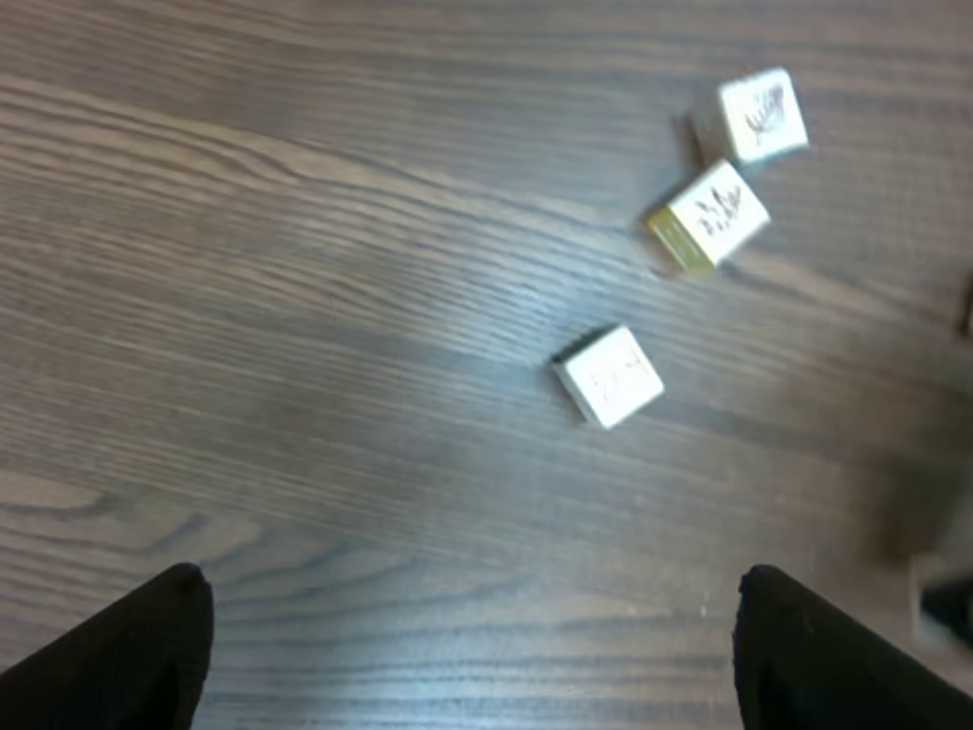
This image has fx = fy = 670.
1. Can you see if the block at pixel (608,376) is left of the fingertips? Write 1 for yes and 0 for no.
0
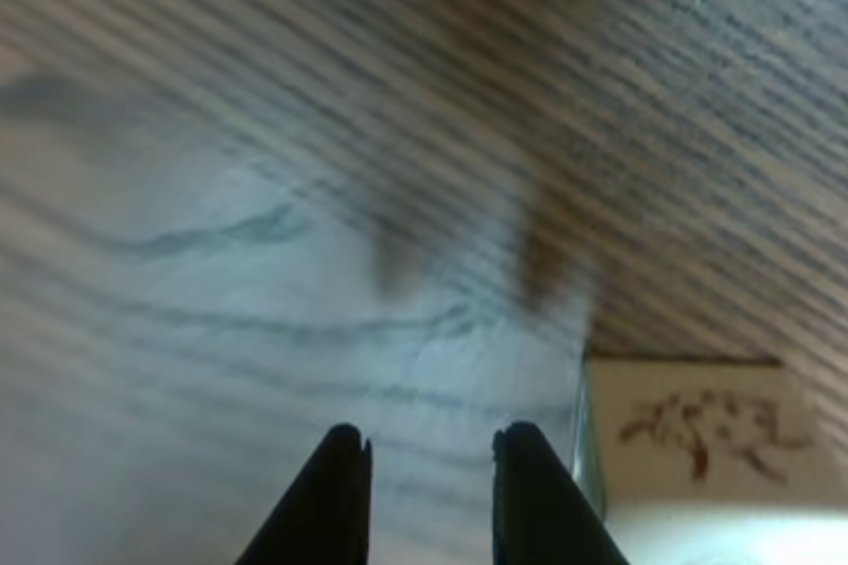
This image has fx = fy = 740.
2. Can you see if the block is left of the fingertips? Write 1 for yes and 0 for no.
0
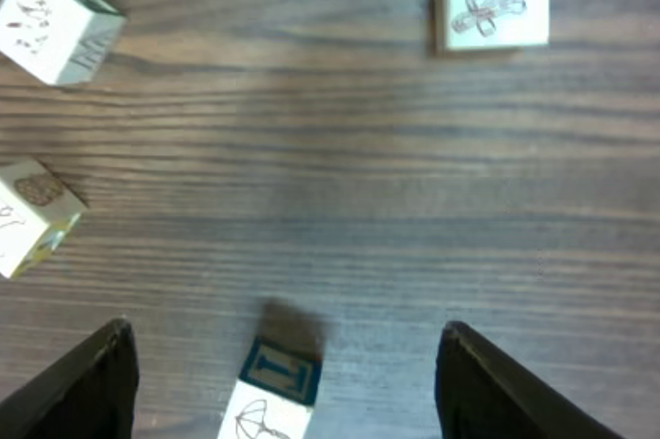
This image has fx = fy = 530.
3. Can you see if the pale block at pixel (17,217) is left of the fingertips? Write 1 for yes and 0 for no.
1
